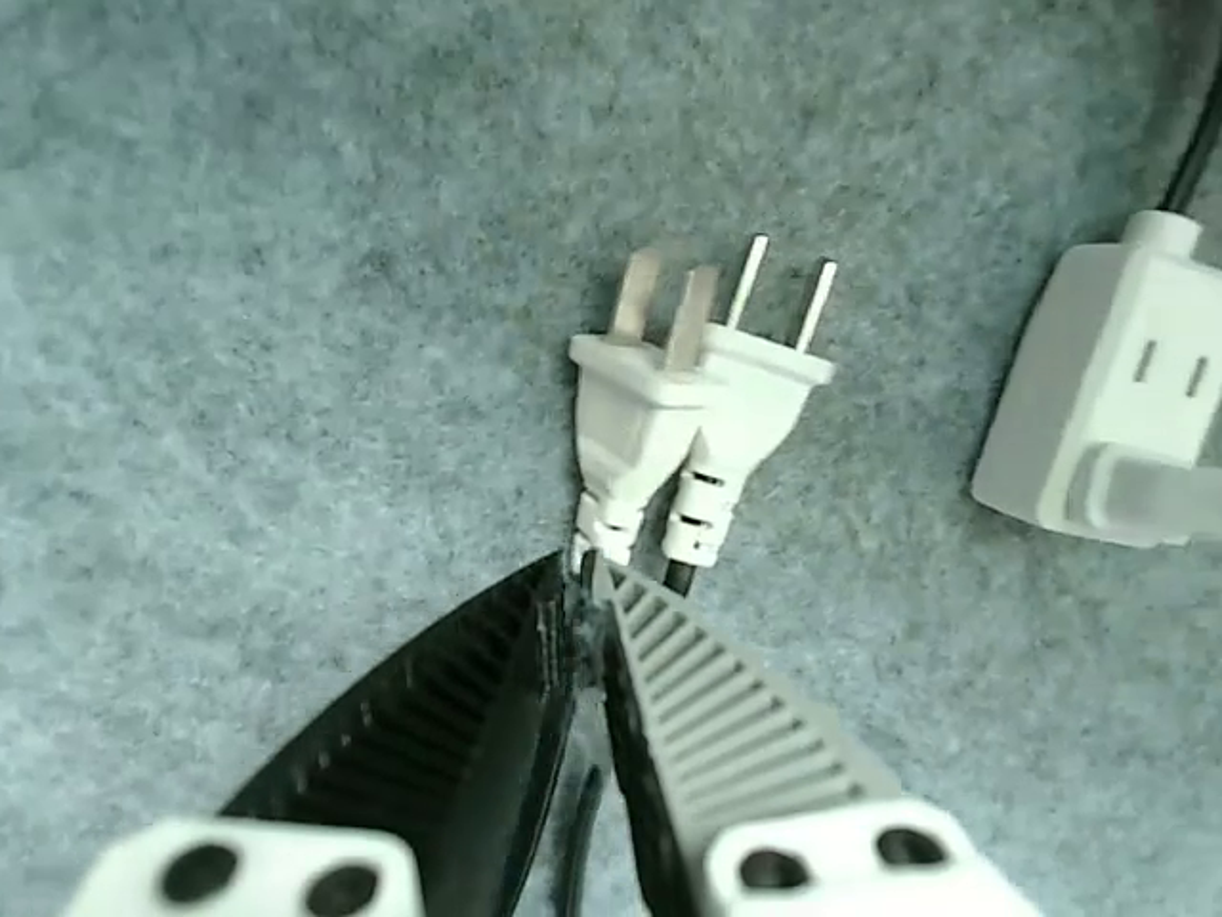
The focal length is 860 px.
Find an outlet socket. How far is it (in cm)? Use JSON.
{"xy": [1108, 409], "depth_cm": 13.8}
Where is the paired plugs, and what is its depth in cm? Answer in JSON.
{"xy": [669, 392], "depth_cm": 12.7}
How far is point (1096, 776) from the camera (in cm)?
18.2
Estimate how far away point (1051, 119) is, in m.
0.15
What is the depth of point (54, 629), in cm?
13.0
